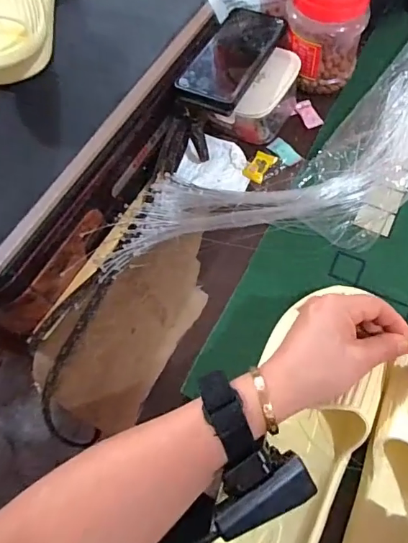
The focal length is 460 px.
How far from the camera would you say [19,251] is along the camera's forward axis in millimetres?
432

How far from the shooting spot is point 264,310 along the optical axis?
46.4 centimetres

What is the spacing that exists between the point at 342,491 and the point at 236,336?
15.9 centimetres

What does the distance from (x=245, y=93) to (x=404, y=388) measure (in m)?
0.348

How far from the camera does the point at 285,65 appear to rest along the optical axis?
0.507 meters

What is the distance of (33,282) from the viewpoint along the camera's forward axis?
1.508 feet

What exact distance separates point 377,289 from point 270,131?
230mm

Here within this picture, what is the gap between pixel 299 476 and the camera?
1.082 ft

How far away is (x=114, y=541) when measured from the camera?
32.8cm

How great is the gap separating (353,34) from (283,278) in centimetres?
30.3

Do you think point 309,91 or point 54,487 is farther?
point 309,91

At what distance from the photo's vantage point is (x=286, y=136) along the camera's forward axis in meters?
0.545

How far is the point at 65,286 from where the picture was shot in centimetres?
50.2

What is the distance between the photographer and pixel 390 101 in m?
0.526

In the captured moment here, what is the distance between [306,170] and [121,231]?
0.223 metres

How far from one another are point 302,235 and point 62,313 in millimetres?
265

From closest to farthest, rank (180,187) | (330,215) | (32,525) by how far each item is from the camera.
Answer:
(32,525) → (330,215) → (180,187)

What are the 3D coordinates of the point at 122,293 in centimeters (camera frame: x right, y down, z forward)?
(-8.3, 1.9, 49.6)

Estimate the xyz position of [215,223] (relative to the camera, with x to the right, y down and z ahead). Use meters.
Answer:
(0.014, -0.055, 0.495)

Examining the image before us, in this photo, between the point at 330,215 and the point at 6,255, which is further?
the point at 330,215

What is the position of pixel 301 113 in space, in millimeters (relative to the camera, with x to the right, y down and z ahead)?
(124, -203, 549)

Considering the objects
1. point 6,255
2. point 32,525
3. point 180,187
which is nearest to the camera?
point 32,525

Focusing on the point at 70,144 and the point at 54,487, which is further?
the point at 70,144
